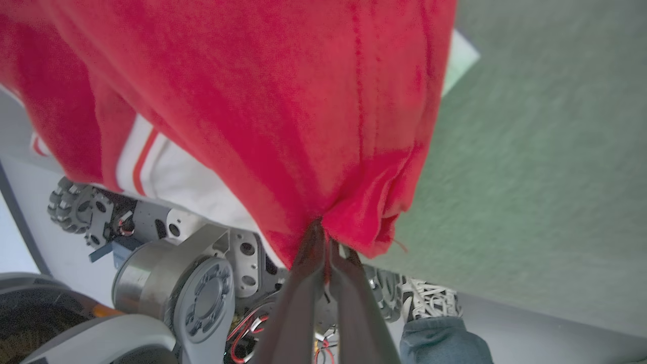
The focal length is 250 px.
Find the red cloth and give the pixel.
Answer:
[252,101]

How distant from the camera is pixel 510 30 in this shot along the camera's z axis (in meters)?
0.07

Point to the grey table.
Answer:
(531, 177)
